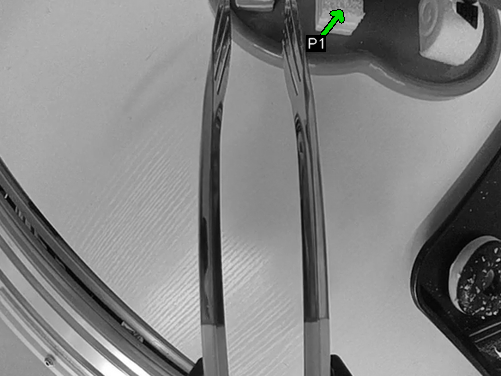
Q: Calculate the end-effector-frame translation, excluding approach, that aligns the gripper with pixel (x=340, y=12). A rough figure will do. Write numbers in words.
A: right by five centimetres, then up by thirteen centimetres
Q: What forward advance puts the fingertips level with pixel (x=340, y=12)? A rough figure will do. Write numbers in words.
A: fourteen centimetres
